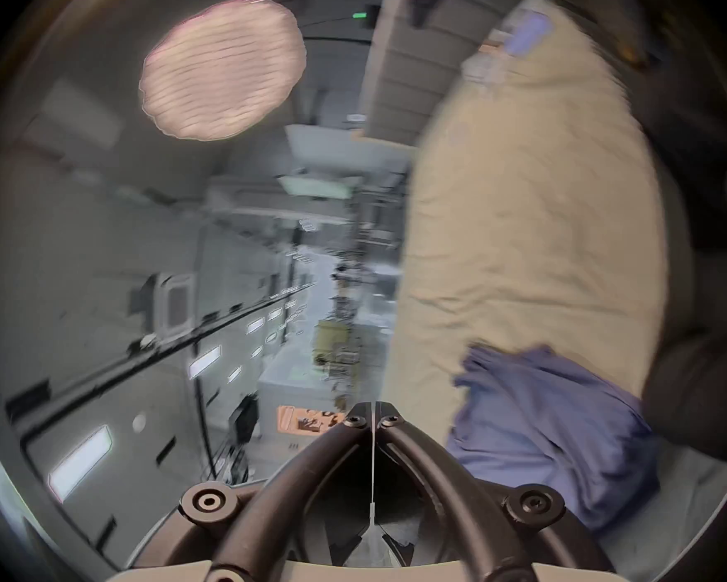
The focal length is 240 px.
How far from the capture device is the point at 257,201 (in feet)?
18.894

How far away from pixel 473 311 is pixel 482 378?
15.0cm

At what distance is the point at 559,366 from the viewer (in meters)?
0.227

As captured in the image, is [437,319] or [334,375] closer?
[437,319]

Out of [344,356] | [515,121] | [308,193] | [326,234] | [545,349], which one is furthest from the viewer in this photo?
[326,234]

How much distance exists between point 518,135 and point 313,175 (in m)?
4.443

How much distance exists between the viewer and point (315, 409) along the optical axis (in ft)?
21.892

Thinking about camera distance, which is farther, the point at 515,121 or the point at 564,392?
the point at 515,121

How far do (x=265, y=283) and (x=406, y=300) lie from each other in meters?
7.588

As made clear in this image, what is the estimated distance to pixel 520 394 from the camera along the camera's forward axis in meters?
0.292

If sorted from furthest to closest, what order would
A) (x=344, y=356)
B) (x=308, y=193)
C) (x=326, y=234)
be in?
(x=326, y=234) > (x=344, y=356) > (x=308, y=193)

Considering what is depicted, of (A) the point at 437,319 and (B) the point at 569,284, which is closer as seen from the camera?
(B) the point at 569,284

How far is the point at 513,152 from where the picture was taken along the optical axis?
0.363 m

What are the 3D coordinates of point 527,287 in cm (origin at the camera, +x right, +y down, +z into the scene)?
(26.7, -0.9, 32.6)

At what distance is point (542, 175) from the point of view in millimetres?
292

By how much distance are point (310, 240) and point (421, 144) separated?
22.609 ft

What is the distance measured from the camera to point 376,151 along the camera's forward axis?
296.3 centimetres

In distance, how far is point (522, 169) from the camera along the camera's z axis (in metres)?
0.343

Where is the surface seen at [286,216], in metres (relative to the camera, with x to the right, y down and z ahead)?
(-2.102, -2.040, 6.065)

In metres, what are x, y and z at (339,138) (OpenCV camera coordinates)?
(-0.330, -1.999, 2.690)

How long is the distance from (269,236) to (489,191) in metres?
7.875

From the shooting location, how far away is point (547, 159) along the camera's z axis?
0.277 meters

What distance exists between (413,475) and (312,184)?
4.547 metres
